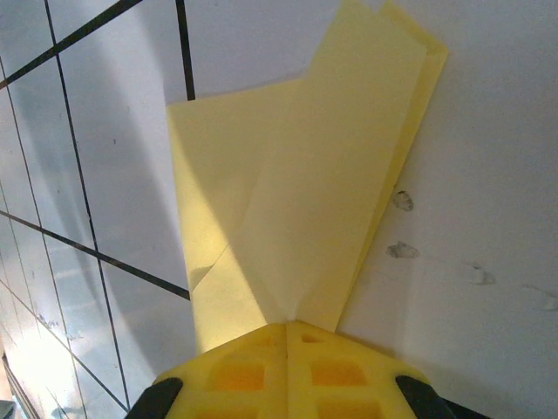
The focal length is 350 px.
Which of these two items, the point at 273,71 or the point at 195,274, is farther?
the point at 195,274

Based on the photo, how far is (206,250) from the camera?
11.2cm

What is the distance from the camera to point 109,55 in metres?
0.12

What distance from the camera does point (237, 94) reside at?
86 millimetres

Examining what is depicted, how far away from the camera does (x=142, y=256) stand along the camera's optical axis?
14.4 centimetres

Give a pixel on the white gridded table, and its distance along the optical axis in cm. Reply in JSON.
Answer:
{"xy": [105, 157], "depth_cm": 14.6}

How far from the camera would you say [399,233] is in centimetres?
6.7

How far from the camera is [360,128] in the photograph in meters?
0.07

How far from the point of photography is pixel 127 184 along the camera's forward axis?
13.8 cm

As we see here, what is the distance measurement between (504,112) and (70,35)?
164 mm

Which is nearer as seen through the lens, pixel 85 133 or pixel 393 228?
pixel 393 228

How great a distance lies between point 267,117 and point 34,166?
0.21 metres

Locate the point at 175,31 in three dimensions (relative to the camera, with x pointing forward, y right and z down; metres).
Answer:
(0.098, -0.029, -0.052)

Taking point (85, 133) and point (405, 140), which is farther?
point (85, 133)

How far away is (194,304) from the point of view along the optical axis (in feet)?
0.41

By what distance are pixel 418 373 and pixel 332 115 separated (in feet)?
0.17

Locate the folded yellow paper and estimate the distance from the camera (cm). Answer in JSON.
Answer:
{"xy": [323, 175], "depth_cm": 7.3}

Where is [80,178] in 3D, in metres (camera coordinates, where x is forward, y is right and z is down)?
(0.172, -0.100, -0.017)
